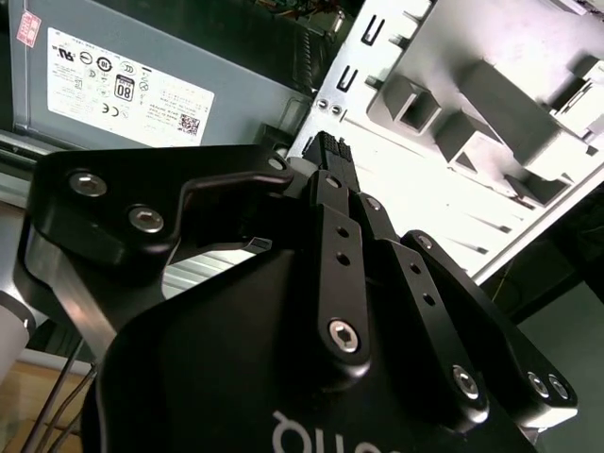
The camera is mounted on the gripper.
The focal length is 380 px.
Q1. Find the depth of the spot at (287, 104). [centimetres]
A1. approximately 19.0 cm

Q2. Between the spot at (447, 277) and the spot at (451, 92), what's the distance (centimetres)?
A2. approximately 27.7 cm

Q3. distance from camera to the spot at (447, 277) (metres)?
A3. approximately 0.117 m

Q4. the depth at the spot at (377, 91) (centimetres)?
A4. approximately 34.4 cm

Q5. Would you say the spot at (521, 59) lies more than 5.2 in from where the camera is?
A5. yes

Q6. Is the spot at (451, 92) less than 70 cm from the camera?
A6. yes

